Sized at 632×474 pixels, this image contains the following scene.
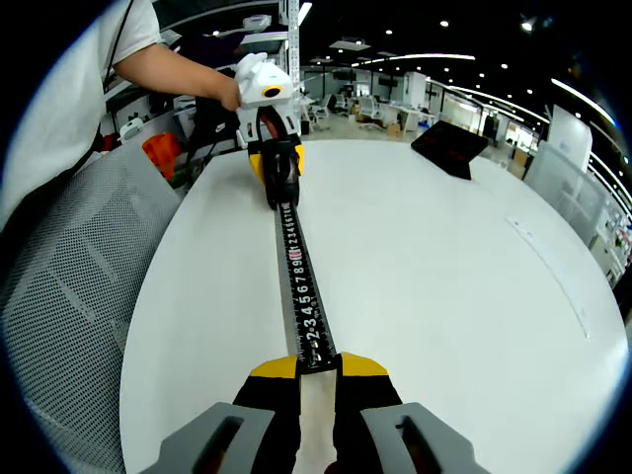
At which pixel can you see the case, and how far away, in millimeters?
[279,170], 240 millimeters

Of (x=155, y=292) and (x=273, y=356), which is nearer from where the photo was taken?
(x=273, y=356)

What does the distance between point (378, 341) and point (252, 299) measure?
0.353 feet

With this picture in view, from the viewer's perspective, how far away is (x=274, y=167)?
0.243 meters

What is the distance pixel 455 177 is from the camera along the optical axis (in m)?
0.401

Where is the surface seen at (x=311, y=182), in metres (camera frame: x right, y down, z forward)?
(-0.012, -0.111, 0.326)

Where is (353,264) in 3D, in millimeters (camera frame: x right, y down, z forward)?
(33, 13, 199)

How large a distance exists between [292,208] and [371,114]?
169.12 inches

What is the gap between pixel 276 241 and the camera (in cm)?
22.1

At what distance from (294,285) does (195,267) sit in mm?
116

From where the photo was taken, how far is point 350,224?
0.245 meters

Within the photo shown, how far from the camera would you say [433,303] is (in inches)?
6.49

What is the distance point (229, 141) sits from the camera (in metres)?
0.869

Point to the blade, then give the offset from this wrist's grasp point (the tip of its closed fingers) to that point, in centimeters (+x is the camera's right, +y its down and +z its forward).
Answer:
(301, 297), offset (-1.6, -2.8, 2.3)

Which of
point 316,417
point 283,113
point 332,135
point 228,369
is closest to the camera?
point 316,417

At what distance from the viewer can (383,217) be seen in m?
0.258

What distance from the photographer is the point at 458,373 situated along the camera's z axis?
4.53 inches

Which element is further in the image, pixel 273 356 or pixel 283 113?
pixel 283 113

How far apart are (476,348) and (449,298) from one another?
0.056 m
